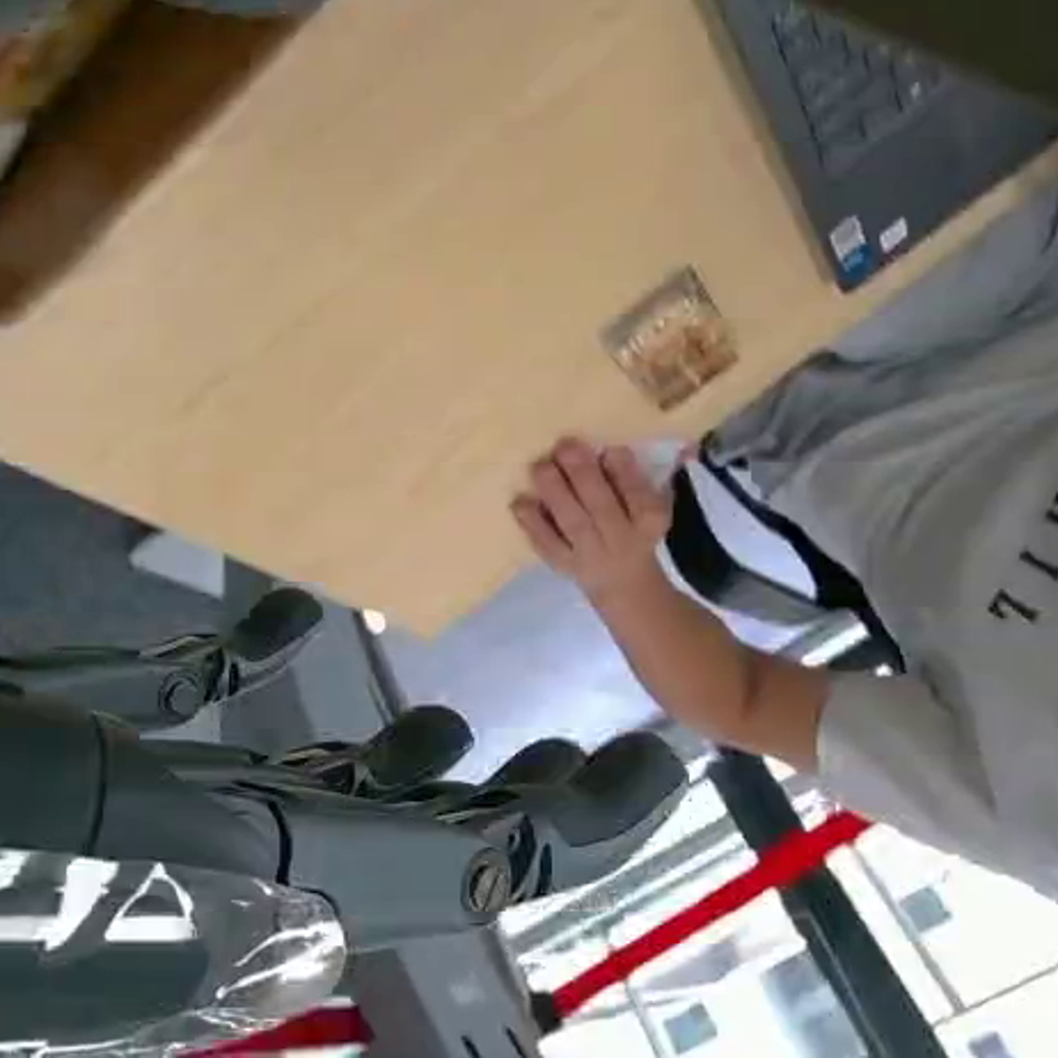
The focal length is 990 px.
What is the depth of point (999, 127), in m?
0.500
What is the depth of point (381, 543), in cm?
59.2
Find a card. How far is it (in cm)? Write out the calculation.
Pixel: (676, 337)
Endpoints: (625, 375), (718, 308)
Size in the image = √((718 - 625)² + (375 - 308)²) = 115 px
True size ≈ 6.1 cm
Distance from the camera = focal length × true size / size in the image = 990 × 6.1 / 115 = 52.5 cm
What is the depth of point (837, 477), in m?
0.923
